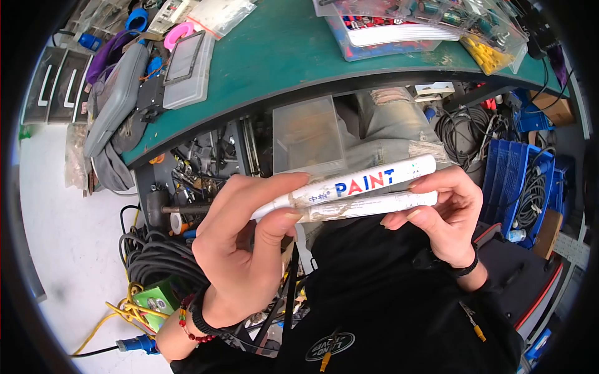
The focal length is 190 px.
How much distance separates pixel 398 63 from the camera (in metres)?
0.156

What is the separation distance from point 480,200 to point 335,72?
0.627 ft

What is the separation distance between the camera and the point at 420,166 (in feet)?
0.367

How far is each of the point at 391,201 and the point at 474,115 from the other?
1129 millimetres

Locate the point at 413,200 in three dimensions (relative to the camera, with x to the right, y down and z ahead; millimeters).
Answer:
(82, 14, 129)

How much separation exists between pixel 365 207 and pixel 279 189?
0.062m

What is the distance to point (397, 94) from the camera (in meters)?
0.377

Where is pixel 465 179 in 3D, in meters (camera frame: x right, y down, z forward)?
(0.134, -0.003, 0.119)

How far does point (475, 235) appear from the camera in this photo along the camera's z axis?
0.655 m

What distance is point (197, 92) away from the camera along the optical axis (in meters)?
0.165

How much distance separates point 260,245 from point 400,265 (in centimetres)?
23.1

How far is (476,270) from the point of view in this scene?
190mm

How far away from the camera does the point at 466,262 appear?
0.156m

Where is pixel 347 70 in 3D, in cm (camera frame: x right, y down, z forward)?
(4.2, -11.1, 16.5)

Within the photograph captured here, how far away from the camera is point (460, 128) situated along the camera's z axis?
33.46 inches

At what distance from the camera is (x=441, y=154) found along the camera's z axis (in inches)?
14.17

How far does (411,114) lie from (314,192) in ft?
1.285
